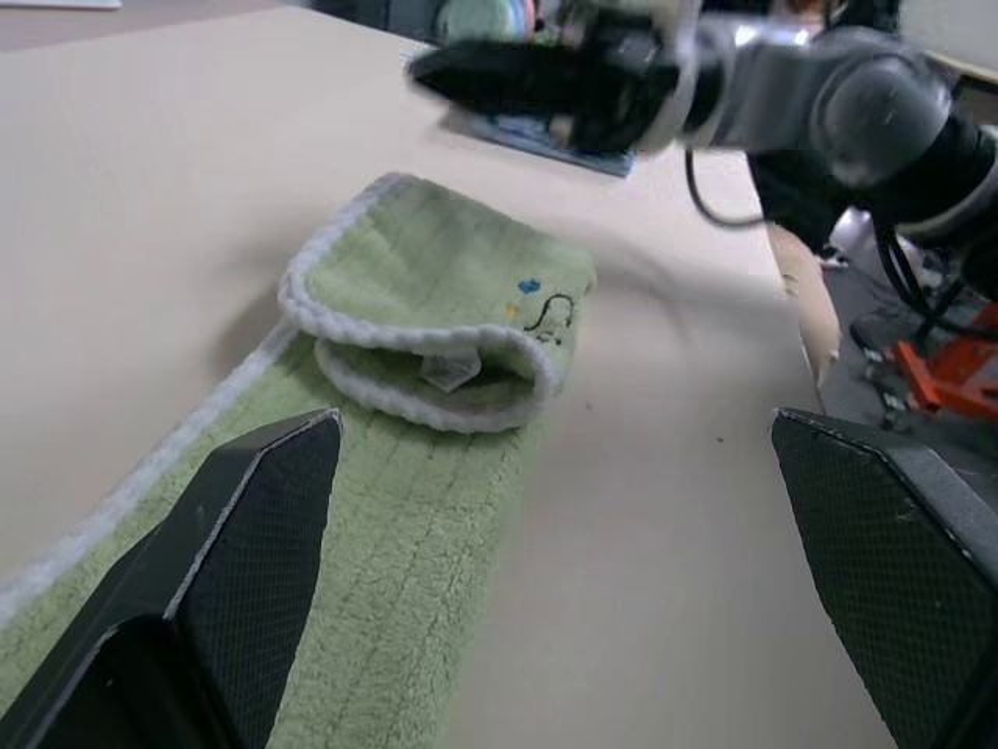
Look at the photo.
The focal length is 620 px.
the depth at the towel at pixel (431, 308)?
255 millimeters
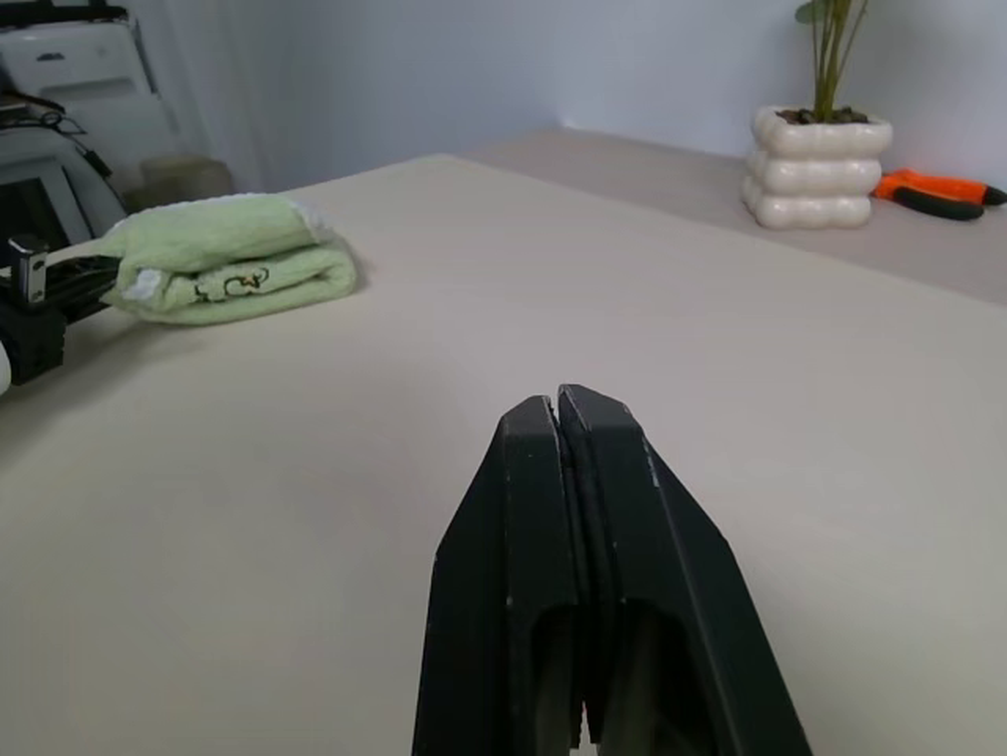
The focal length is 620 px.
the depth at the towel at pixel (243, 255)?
400 millimeters
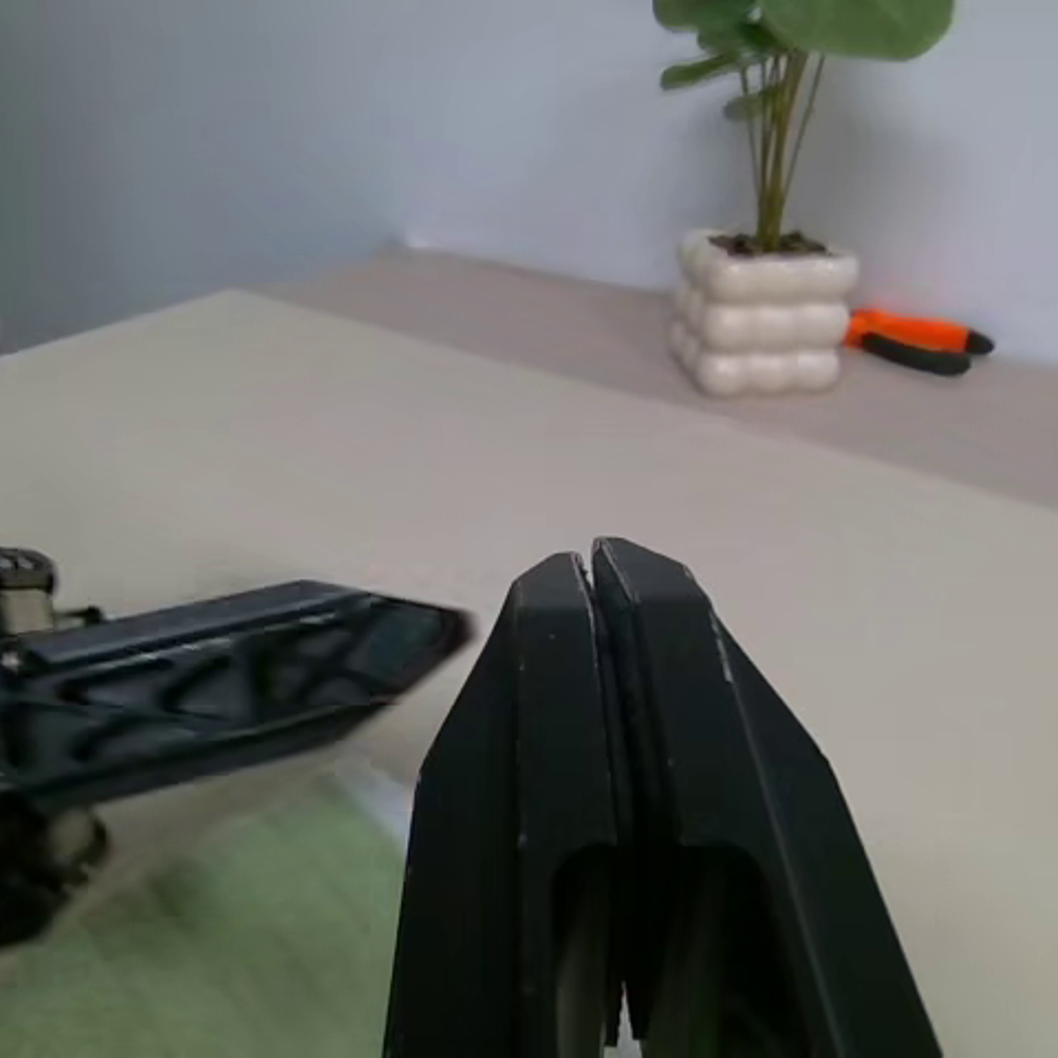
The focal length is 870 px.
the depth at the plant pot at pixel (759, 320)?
485 millimeters
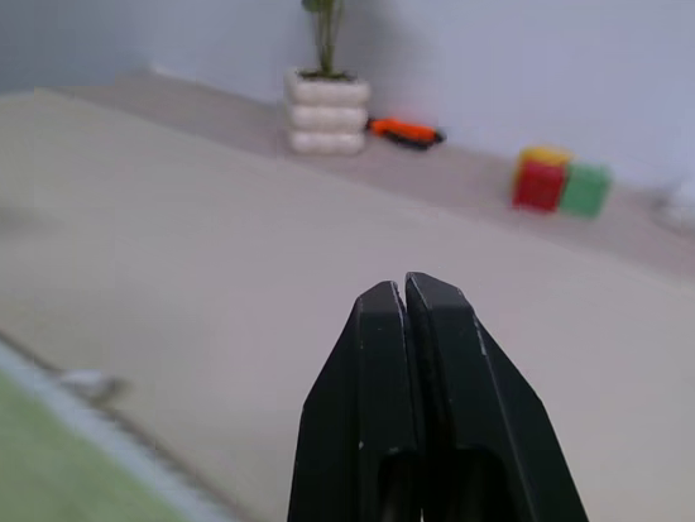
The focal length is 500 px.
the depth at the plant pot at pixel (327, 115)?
534 millimeters
